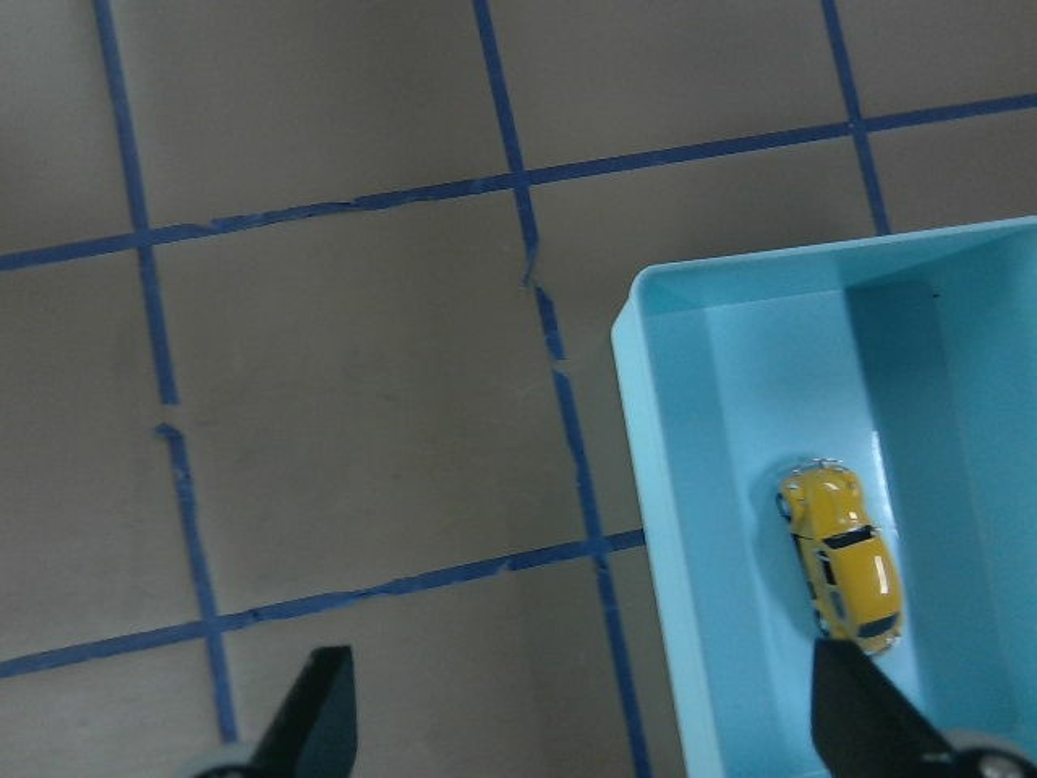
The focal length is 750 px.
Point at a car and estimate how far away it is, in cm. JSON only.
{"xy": [844, 551], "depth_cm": 43.6}
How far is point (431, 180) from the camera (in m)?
0.48
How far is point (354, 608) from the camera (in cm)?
45.2
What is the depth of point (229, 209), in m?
0.46
